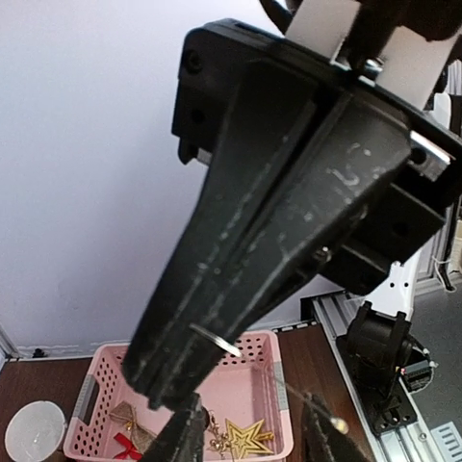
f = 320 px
the gold star seen at (244, 442) relative to the jaws, all three axes please
(Unit: inches) A rough figure will do. Format: JSON Use signs: + is right and up and forward.
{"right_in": 0, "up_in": -13, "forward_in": 7}
